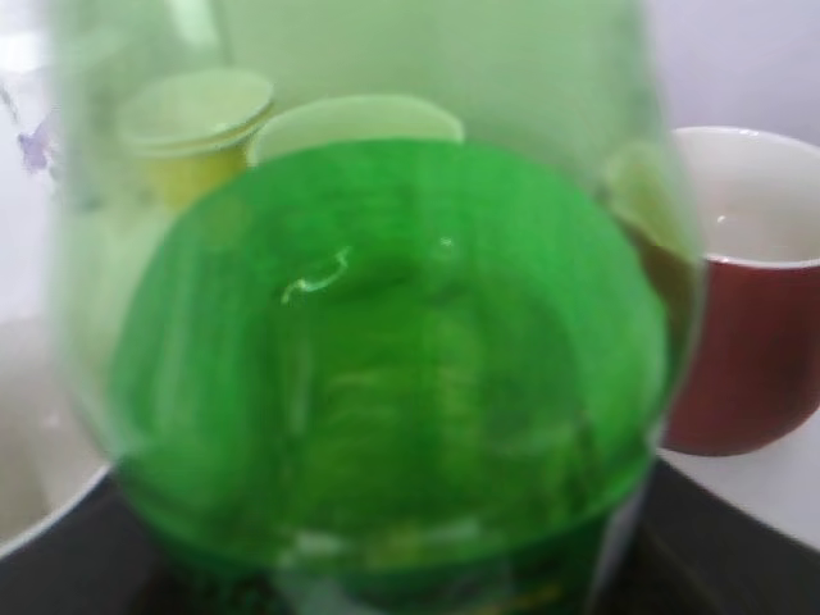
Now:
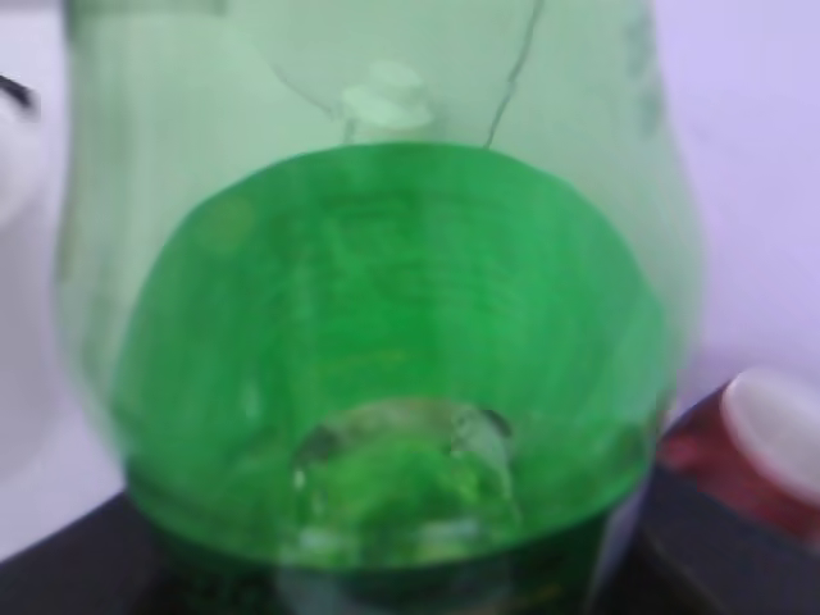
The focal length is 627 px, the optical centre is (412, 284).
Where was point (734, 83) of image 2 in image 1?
out of view
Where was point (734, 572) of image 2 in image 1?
on the gripper
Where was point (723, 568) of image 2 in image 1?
on the gripper
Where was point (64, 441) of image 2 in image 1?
out of view
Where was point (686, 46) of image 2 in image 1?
out of view
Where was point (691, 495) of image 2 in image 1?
on the gripper
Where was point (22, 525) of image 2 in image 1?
out of view
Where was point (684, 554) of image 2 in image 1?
on the gripper
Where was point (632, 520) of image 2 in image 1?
on the gripper
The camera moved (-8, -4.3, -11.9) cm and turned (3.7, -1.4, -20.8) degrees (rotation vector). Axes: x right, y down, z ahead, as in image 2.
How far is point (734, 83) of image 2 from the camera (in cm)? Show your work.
Match in image 1: out of view, so can't triangulate
Depth: about 34.7 cm
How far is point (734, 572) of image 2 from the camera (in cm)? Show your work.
Match in image 1: it moves with the camera, so can't triangulate
Depth: about 5.9 cm
